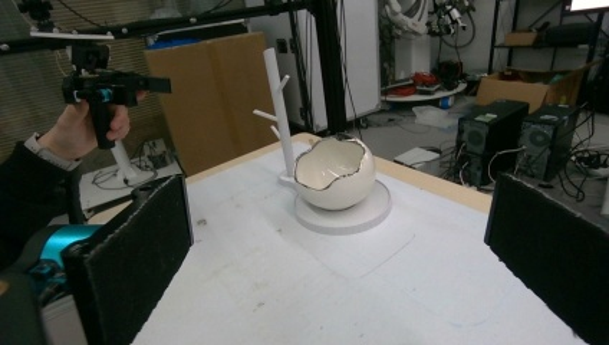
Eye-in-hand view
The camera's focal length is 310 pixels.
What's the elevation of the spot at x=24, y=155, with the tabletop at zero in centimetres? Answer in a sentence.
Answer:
The spot at x=24, y=155 is 18.8 centimetres above the tabletop.
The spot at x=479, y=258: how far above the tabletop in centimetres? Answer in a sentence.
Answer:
Measured up from the tabletop, the spot at x=479, y=258 is at 0.0 centimetres.
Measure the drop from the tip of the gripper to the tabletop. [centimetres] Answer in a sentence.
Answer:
The fingertips are 24.8 centimetres off the tabletop.
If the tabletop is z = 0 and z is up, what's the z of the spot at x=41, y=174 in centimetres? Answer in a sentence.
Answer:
The spot at x=41, y=174 is 15.8 centimetres above the tabletop.
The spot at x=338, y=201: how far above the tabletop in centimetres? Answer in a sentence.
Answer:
Relative to the tabletop, the height of the spot at x=338, y=201 is 5.0 centimetres.
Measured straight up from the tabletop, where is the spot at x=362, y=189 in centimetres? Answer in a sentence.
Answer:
The spot at x=362, y=189 is 5.9 centimetres above the tabletop.
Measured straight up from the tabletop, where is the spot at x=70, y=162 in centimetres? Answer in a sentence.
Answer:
The spot at x=70, y=162 is 16.1 centimetres above the tabletop.
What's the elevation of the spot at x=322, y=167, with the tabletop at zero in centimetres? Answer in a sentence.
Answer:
The spot at x=322, y=167 is 6.2 centimetres above the tabletop.
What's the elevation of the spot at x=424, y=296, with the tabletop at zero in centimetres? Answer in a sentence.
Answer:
Measured up from the tabletop, the spot at x=424, y=296 is at 0.0 centimetres.
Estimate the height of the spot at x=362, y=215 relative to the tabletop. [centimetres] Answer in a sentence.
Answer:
Relative to the tabletop, the height of the spot at x=362, y=215 is 1.6 centimetres.
